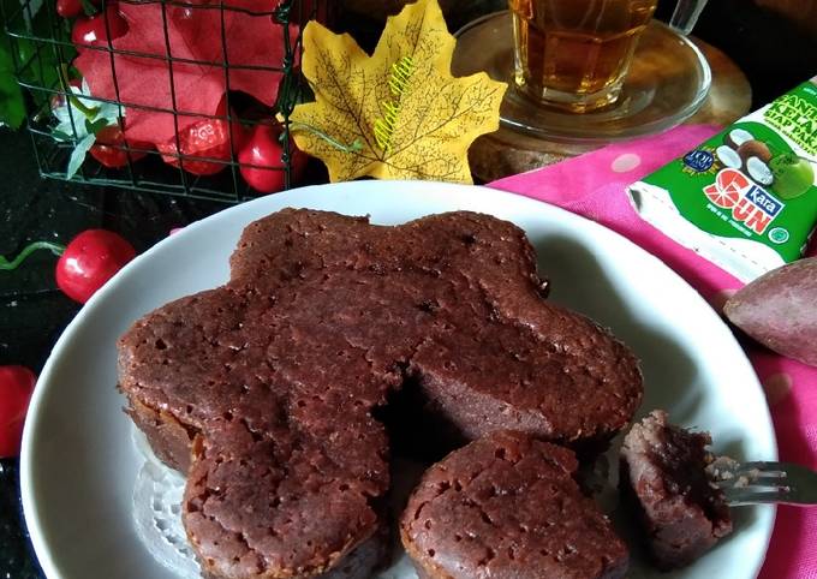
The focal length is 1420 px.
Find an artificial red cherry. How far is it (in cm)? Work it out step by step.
Position in the image: (204, 144)
Endpoints: (166, 162), (242, 126)
Apparent size = sqrt((242 - 166)^2 + (162 - 126)^2) = 84 px
True size: about 3.8 cm
Distance = focal length * true size / apparent size = 1420 * 3.8 / 84 = 64.2 cm
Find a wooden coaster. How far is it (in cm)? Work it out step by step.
Position in the image: (546, 151)
Endpoints: (471, 168), (747, 82)
Apparent size = sqrt((747 - 471)^2 + (168 - 82)^2) = 289 px
True size: about 13.5 cm
Distance = focal length * true size / apparent size = 1420 * 13.5 / 289 = 66.3 cm
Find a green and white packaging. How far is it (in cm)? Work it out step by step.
Position in the image: (744, 190)
Endpoints: (677, 240), (816, 130)
Apparent size = sqrt((816 - 677)^2 + (240 - 130)^2) = 177 px
True size: about 7.6 cm
Distance = focal length * true size / apparent size = 1420 * 7.6 / 177 = 61.0 cm
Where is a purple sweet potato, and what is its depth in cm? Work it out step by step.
Position in the image: (781, 310)
Endpoints: (773, 270), (791, 357)
Apparent size = sqrt((791 - 773)^2 + (357 - 270)^2) = 89 px
True size: about 3.5 cm
Distance = focal length * true size / apparent size = 1420 * 3.5 / 89 = 55.8 cm
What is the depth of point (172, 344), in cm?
51.8
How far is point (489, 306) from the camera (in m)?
0.540
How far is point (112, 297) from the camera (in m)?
0.559
